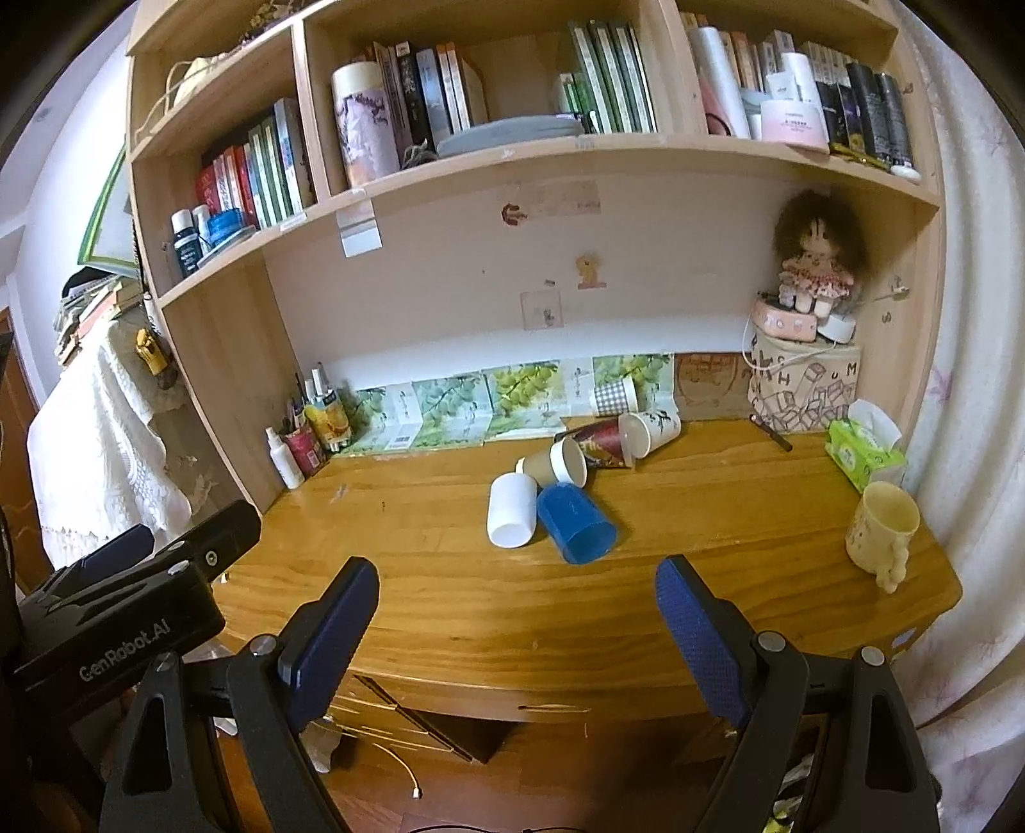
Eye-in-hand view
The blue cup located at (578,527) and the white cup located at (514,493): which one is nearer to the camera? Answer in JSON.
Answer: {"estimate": "blue cup"}
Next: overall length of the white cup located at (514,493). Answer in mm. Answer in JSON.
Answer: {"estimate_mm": 103}
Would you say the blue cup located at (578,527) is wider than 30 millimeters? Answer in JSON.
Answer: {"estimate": true}
